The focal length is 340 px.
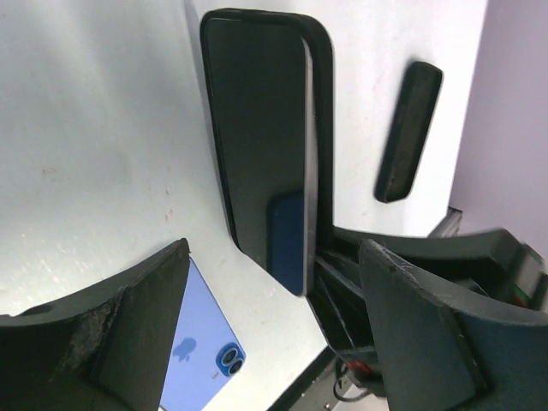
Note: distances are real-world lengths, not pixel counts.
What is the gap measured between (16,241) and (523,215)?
716 millimetres

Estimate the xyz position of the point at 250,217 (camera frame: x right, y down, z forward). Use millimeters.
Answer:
(-16, 5, 204)

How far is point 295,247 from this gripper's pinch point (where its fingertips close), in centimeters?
3.4

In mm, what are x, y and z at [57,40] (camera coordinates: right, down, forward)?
(-87, -67, 132)

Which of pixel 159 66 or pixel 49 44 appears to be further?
pixel 159 66

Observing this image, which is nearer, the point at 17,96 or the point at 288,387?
the point at 17,96

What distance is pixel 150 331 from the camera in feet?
0.344

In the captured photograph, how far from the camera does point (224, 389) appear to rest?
29.8 cm

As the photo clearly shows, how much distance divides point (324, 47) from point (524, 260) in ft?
0.396

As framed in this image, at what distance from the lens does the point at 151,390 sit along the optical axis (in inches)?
4.18

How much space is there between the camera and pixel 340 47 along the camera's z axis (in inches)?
9.97

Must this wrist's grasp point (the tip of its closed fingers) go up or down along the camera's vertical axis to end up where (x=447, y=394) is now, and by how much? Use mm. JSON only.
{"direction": "down", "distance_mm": 24}

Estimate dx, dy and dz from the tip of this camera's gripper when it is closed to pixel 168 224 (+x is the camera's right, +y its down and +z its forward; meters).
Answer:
(-0.063, -0.008, 0.049)

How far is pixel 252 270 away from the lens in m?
0.269

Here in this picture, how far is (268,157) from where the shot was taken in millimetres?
166

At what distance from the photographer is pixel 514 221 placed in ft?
2.009

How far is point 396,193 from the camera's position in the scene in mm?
396

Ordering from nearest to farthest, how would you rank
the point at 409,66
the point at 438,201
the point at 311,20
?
the point at 311,20
the point at 409,66
the point at 438,201

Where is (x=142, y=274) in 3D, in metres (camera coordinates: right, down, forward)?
(-0.042, 0.020, 0.103)

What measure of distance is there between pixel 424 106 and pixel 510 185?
334 mm

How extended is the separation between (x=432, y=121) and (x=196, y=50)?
1.141 feet

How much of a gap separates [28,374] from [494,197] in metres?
0.715

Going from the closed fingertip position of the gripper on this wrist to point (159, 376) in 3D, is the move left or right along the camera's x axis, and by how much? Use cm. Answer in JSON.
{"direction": "left", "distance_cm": 3.8}

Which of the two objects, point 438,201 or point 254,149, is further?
point 438,201

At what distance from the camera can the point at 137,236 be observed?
187 mm

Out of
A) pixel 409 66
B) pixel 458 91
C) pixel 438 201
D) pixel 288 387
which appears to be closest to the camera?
pixel 409 66

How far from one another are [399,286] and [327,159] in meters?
0.071
